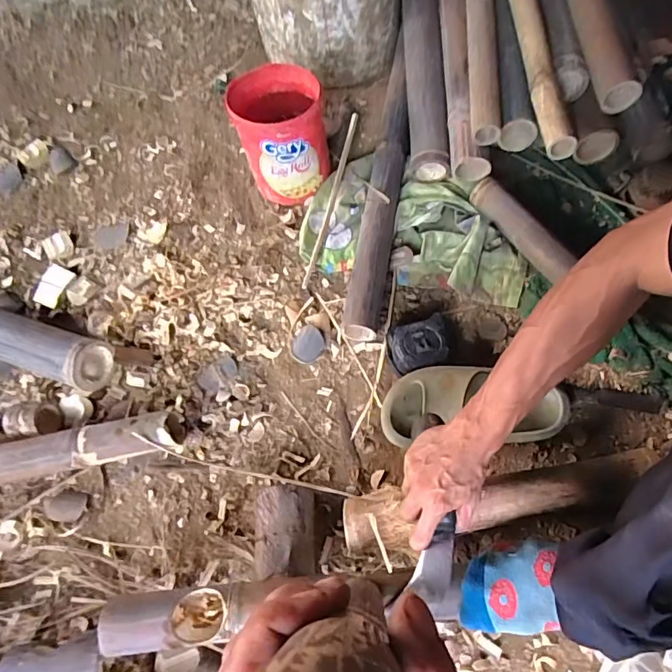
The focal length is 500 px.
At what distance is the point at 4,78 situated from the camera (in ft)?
3.648

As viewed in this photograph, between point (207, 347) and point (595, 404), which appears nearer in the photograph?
point (595, 404)

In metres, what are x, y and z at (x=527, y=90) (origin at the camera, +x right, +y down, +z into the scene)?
(0.283, -0.354, 0.729)

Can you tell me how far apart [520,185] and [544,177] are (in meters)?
0.061

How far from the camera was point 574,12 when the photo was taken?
2.430ft

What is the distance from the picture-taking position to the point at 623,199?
784 mm

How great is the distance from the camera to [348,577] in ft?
1.753

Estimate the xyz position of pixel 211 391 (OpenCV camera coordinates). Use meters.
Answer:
(-0.177, 0.085, 0.758)

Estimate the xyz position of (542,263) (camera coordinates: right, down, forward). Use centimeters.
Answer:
(30.9, -10.7, 71.4)

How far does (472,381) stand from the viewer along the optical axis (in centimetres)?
62.7

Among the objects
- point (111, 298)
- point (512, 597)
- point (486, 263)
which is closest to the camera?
point (512, 597)

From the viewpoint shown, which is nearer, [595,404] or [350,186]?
[595,404]

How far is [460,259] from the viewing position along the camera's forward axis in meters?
0.746

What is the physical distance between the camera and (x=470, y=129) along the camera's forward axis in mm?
747

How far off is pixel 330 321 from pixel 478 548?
384mm

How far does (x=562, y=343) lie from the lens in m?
0.439

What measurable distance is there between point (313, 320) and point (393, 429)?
0.728 feet

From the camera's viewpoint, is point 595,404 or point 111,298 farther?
point 111,298

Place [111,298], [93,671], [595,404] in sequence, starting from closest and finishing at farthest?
[93,671]
[595,404]
[111,298]

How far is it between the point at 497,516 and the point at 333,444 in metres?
0.248

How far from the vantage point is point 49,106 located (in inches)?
42.15

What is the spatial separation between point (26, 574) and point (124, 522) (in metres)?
0.132

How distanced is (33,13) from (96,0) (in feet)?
0.413
